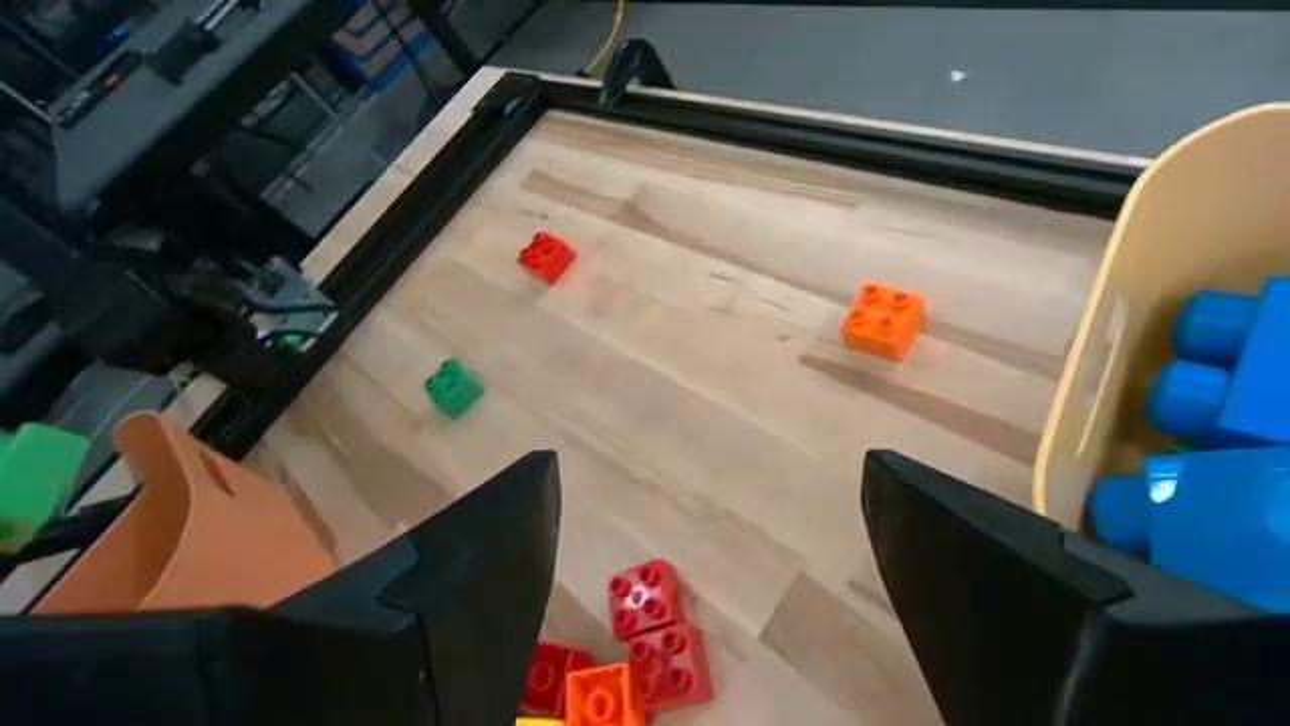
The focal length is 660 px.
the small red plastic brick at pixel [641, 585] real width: 0.034 meters.
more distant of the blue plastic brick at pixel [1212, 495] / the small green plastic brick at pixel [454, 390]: The small green plastic brick.
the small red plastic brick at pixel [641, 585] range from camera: 0.323 meters.
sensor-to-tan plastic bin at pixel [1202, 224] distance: 0.226 meters.
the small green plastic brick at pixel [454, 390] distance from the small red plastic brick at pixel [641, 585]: 0.218 meters.
